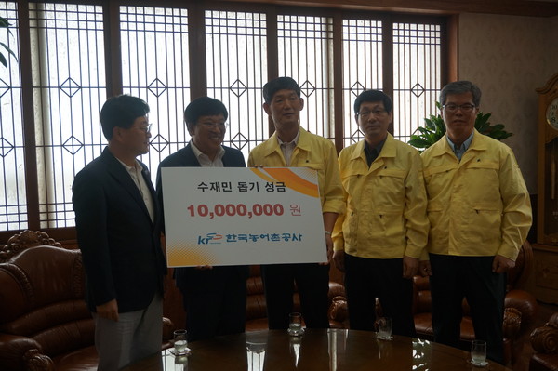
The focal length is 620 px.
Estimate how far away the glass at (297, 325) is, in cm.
279.7
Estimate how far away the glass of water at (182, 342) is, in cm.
259.5
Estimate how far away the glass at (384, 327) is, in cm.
270.9
